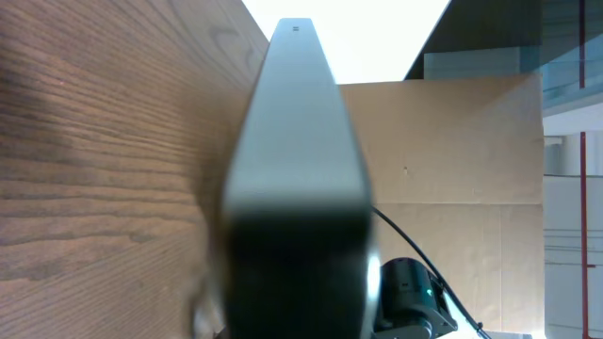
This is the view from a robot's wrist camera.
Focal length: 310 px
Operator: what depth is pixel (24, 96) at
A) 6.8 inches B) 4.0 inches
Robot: A
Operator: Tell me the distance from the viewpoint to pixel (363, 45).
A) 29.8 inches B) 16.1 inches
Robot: A
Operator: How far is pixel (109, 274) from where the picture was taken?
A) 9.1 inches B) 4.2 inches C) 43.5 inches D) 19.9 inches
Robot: A
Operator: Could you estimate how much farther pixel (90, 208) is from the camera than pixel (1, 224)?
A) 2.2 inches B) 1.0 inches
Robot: A
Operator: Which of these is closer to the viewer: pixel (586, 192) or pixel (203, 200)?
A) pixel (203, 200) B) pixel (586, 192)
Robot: A
